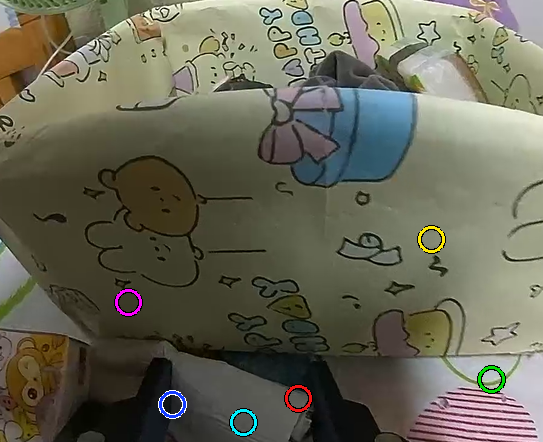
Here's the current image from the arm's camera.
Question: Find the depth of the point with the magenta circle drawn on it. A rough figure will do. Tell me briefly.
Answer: The camera is 11 centimeters from the point with the magenta circle drawn on it.

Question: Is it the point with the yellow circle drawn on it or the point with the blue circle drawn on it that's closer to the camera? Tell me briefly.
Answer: The closer one is the point with the yellow circle drawn on it.

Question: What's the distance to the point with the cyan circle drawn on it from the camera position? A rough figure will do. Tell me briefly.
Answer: Roughly 9 centimeters from the viewpoint.

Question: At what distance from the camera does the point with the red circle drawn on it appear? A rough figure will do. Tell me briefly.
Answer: Looks like 10 centimeters.

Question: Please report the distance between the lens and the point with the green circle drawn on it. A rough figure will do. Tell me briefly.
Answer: It's about 12 centimeters away.

